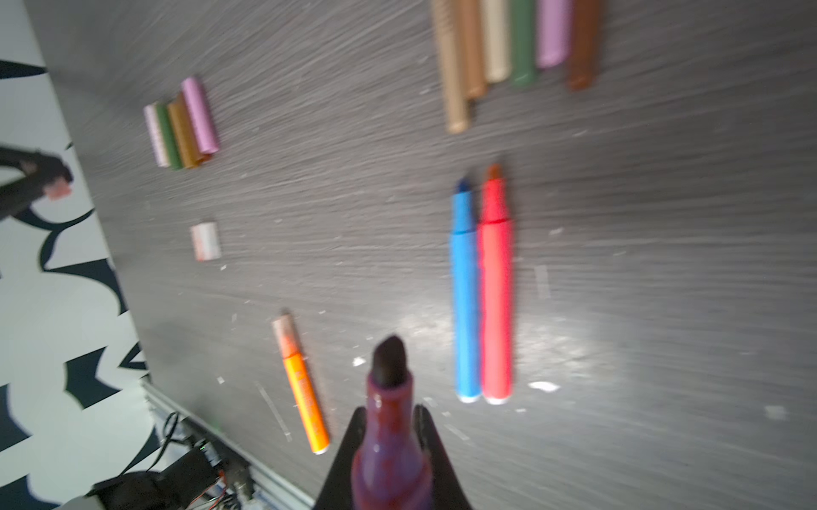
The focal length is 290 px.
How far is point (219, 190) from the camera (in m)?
0.29
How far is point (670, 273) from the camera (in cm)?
11.9
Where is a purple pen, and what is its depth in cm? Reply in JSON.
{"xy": [191, 87], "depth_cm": 25.2}
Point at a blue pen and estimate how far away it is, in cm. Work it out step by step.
Pixel: (464, 232)
Opposite edges: (461, 180), (470, 402)
Size in pixels = sqrt((470 - 461)**2 + (402 - 180)**2) = 222 px
Real size ~ 12.2 cm
Distance = focal length * real size / size in pixels = 290 * 12.2 / 222 = 15.9 cm
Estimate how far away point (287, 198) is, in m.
0.23
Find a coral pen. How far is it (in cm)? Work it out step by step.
Pixel: (495, 227)
Opposite edges: (494, 165), (499, 403)
Size in pixels = sqrt((499 - 494)**2 + (403 - 165)**2) = 238 px
Real size ~ 12.2 cm
Distance = focal length * real size / size in pixels = 290 * 12.2 / 238 = 14.9 cm
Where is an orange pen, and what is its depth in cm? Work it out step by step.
Pixel: (282, 324)
Opposite edges: (280, 316), (322, 452)
Size in pixels = sqrt((322 - 280)**2 + (452 - 316)**2) = 142 px
Real size ~ 13.0 cm
Distance = focal length * real size / size in pixels = 290 * 13.0 / 142 = 26.5 cm
